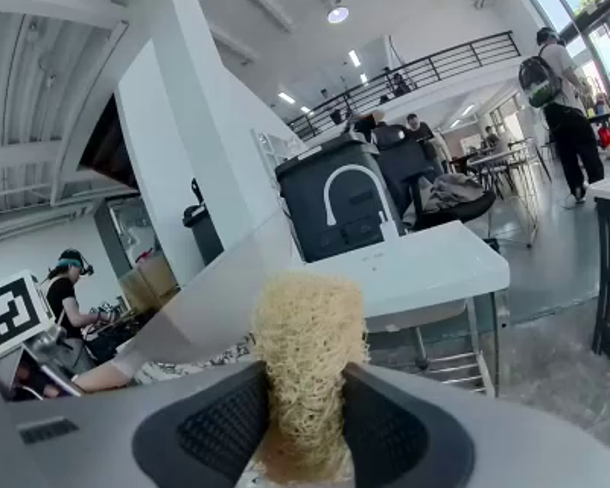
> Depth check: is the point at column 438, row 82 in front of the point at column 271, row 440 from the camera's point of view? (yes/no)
No
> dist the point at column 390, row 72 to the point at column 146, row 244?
7.1 meters
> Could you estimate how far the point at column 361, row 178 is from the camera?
1.1 meters
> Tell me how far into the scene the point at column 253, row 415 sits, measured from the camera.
0.1 meters
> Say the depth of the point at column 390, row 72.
5.4 meters
